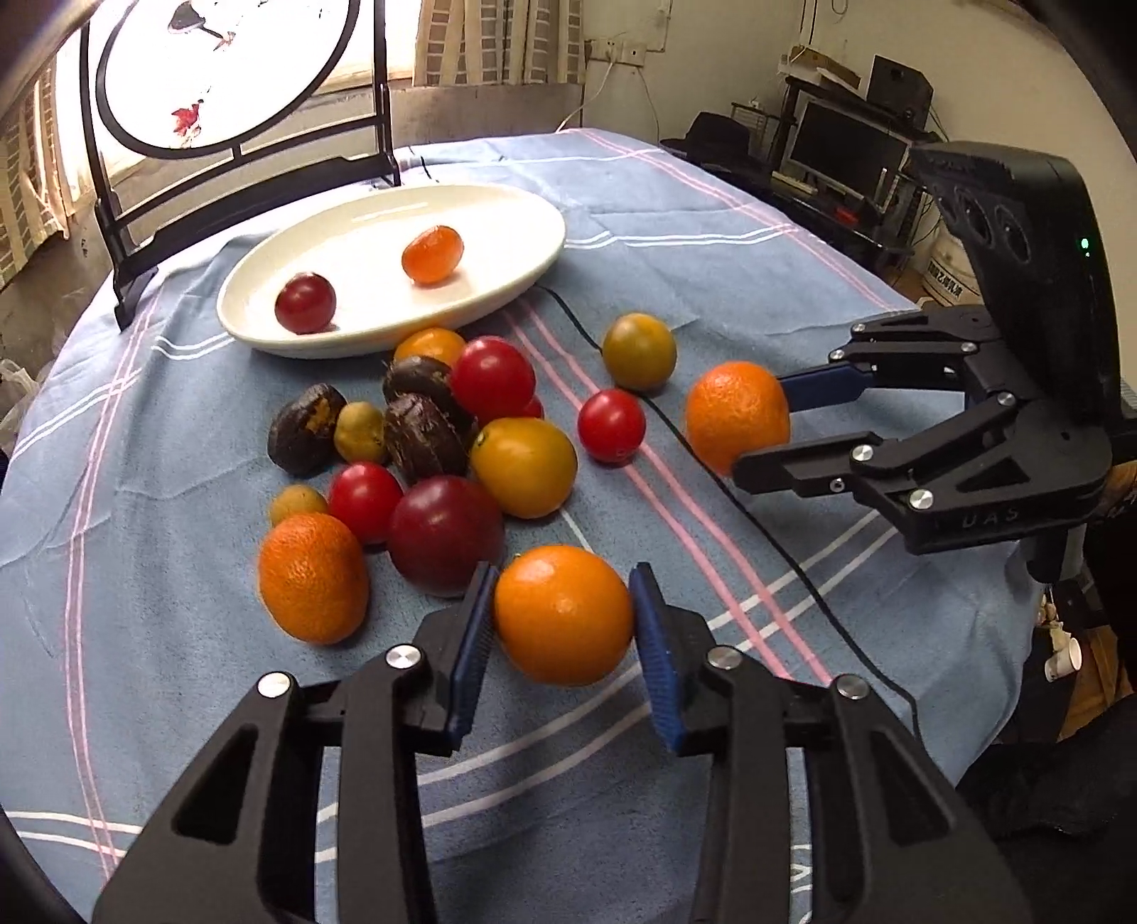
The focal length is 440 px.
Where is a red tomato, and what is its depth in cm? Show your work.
Location: (610, 426)
Edges: (594, 460), (628, 392)
Size in pixels = √((628 - 594)² + (460 - 392)²) = 76 px
True size ≈ 3.3 cm
Depth = focal length × true size / size in pixels = 440 × 3.3 / 76 = 19.1 cm
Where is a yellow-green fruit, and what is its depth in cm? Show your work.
Location: (639, 351)
Edges: (603, 335), (673, 370)
Size in pixels = √((673 - 603)² + (370 - 335)²) = 78 px
True size ≈ 3.9 cm
Depth = focal length × true size / size in pixels = 440 × 3.9 / 78 = 22.0 cm
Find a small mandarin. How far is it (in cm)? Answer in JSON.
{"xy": [431, 254], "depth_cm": 24.3}
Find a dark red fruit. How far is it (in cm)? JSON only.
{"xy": [306, 303], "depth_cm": 20.5}
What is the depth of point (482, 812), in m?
0.098
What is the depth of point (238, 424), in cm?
18.9
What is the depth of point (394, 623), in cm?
14.0
